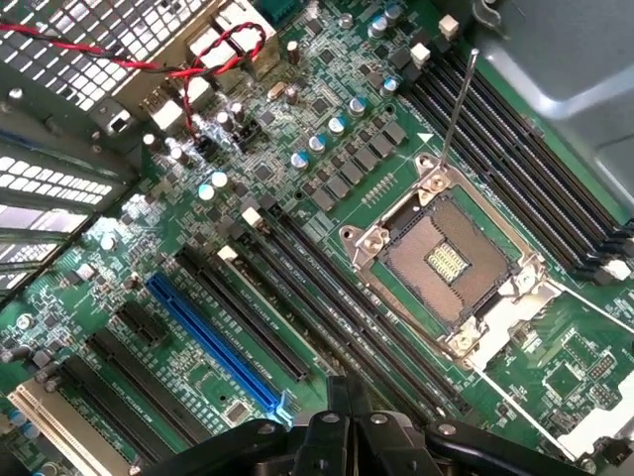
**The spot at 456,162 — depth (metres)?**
0.209 m.

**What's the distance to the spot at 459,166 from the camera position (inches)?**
8.2 in.

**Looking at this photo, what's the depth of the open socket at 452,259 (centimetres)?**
20.8 cm.

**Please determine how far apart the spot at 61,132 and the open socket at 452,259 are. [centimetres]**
18.9 cm.

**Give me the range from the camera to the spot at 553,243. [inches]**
8.1 in.

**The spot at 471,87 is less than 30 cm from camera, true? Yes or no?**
Yes.

